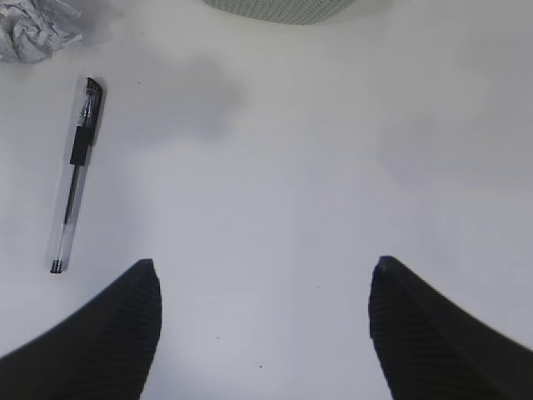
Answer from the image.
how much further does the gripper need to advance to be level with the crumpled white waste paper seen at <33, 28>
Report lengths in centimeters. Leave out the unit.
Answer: 20.8
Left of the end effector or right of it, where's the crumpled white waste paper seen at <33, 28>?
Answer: left
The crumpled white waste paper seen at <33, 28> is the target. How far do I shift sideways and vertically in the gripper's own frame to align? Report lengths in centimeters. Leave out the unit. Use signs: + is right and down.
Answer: (-15.5, -5.3)
